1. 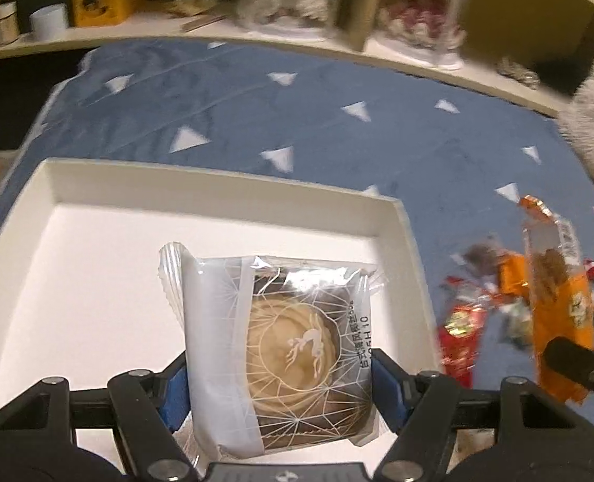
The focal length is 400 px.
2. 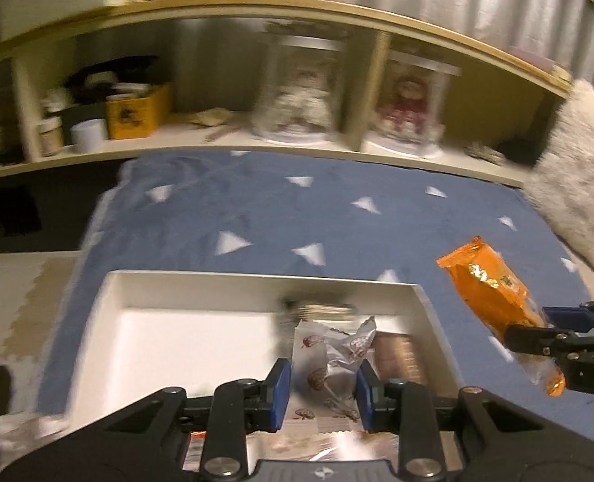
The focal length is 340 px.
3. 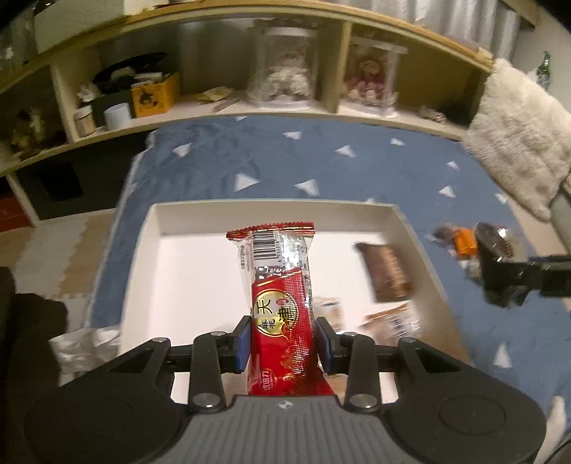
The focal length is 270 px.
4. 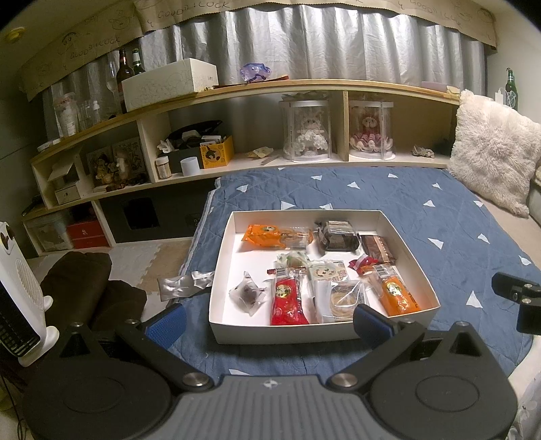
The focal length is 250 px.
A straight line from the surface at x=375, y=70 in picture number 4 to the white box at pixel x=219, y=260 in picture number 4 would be 42.0 inches long.
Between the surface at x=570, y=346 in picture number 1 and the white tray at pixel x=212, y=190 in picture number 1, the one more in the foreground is the surface at x=570, y=346 in picture number 1.
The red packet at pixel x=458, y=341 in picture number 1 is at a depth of 11.7 inches.
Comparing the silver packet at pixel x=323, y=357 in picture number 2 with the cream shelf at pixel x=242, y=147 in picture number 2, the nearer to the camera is the silver packet.
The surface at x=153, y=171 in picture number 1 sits 12.0 inches from the camera.
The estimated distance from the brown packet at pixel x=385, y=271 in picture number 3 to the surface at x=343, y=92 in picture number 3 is 21.6 inches.
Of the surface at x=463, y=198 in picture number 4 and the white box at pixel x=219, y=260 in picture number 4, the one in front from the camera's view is the white box at pixel x=219, y=260 in picture number 4.
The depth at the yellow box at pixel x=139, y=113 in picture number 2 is 23.9 inches.
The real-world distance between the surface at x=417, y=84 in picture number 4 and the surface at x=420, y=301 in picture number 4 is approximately 41.5 inches.
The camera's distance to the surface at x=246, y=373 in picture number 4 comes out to 10.9 inches.
